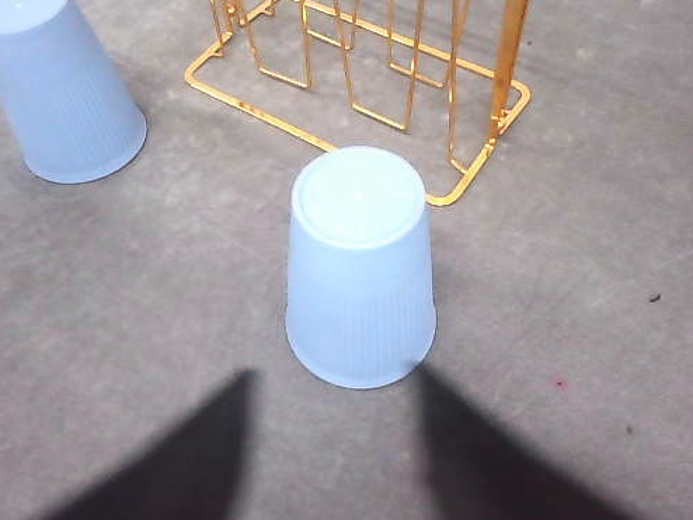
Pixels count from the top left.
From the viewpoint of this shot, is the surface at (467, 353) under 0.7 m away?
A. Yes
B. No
A.
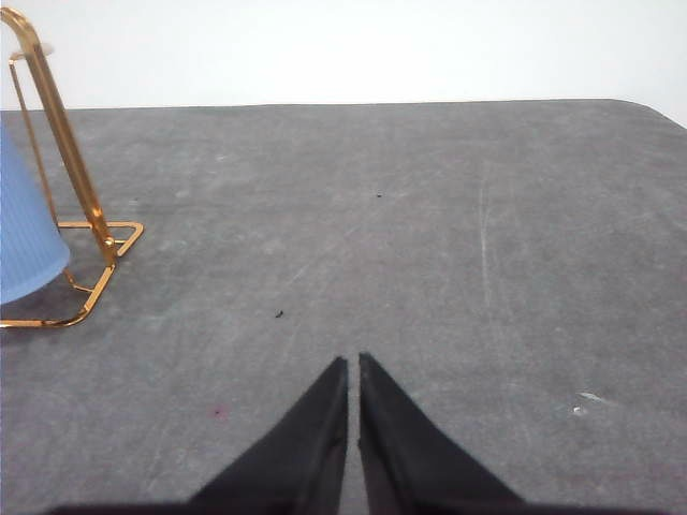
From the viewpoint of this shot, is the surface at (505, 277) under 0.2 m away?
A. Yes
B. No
B.
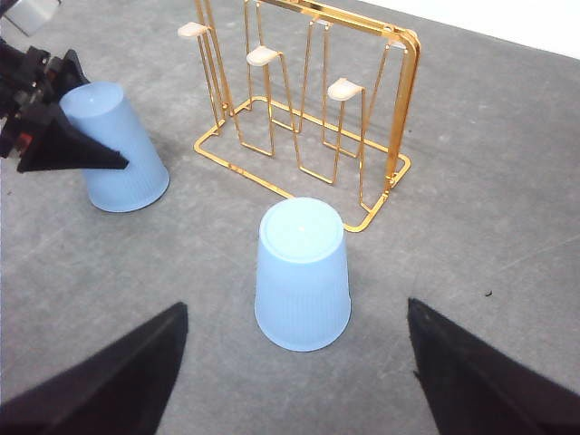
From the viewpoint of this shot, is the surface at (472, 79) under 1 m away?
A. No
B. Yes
B.
